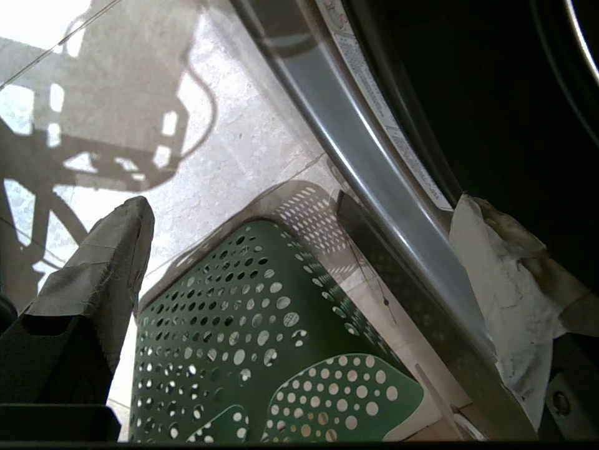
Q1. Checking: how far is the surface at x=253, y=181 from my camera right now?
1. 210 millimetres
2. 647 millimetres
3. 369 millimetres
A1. 2. 647 millimetres

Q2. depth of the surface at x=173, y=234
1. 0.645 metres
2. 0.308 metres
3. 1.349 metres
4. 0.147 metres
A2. 1. 0.645 metres

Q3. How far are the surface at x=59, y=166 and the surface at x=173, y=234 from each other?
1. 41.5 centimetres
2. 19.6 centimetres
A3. 2. 19.6 centimetres

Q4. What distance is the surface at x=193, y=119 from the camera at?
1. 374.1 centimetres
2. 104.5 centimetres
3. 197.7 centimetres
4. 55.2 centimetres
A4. 4. 55.2 centimetres

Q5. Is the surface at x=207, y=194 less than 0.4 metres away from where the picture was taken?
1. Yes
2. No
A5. 2. No

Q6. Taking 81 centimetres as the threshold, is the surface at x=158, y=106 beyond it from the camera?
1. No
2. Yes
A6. 1. No

